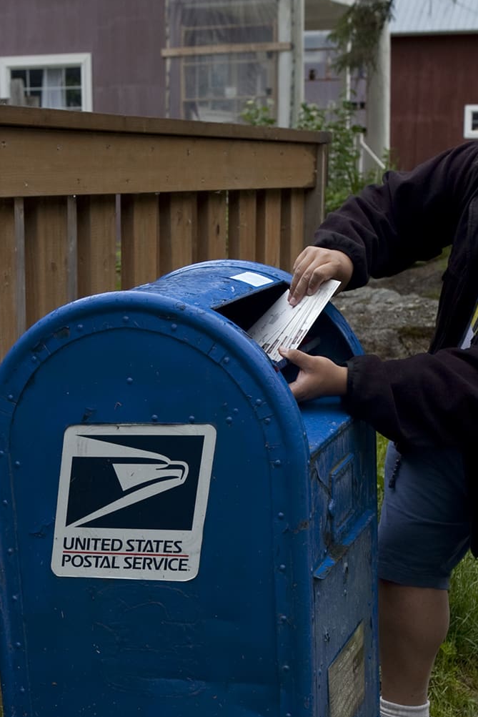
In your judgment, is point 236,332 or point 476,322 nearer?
point 236,332

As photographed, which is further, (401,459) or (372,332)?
(372,332)

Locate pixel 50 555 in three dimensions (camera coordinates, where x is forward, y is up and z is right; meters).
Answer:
(2.27, -0.35, -0.34)

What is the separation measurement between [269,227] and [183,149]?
0.91 metres

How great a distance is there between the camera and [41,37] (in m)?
21.0

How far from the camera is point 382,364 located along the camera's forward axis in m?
2.50

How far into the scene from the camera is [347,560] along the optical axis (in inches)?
99.0

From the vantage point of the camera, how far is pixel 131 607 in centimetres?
224

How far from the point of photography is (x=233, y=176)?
4196 millimetres

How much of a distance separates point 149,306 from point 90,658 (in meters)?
0.65

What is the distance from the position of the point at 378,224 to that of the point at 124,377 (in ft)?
3.72

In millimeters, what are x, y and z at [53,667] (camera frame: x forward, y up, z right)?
(2311, -564, -339)

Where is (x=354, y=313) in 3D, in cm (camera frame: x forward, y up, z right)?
(726, 24, 64)

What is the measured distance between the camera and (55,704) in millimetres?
2330

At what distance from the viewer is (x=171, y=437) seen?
217 cm

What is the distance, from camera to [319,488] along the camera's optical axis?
229 centimetres

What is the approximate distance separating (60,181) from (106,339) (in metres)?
1.09

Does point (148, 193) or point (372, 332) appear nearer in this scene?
point (148, 193)

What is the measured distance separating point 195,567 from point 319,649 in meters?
0.29

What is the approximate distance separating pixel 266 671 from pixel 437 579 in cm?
97

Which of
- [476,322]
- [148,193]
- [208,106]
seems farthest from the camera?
[208,106]

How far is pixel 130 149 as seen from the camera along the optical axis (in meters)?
3.48

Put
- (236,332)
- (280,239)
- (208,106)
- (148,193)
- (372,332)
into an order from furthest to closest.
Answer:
(208,106) > (372,332) > (280,239) > (148,193) > (236,332)
